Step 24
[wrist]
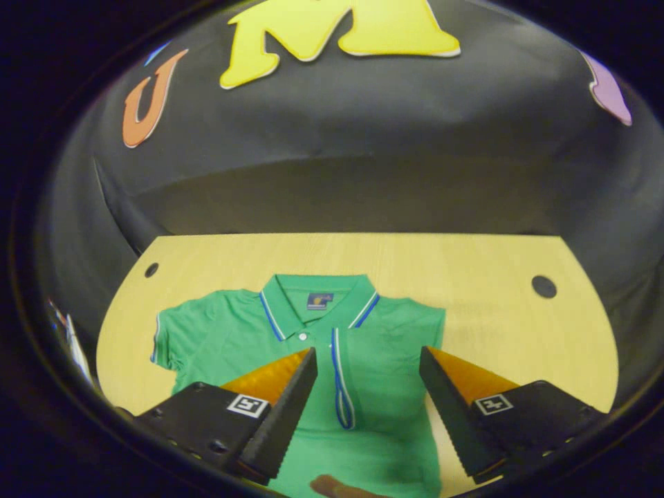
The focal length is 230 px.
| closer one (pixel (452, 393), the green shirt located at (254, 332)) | pixel (452, 393) |
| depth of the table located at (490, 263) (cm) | 31.6 |
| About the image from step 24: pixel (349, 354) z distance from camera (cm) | 24.0 |
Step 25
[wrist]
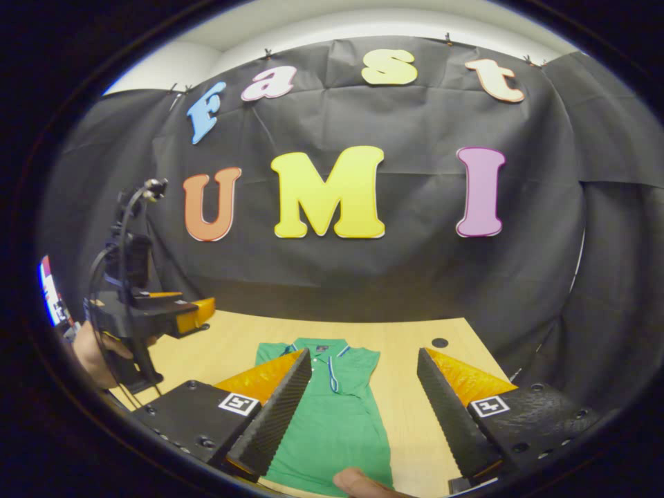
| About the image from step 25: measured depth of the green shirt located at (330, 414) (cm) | 34.9 |
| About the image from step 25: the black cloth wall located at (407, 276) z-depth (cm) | 65.2 |
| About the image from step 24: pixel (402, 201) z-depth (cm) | 33.5 |
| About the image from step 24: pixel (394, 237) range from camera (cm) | 40.6 |
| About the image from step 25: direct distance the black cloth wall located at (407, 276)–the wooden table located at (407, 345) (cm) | 25.5 |
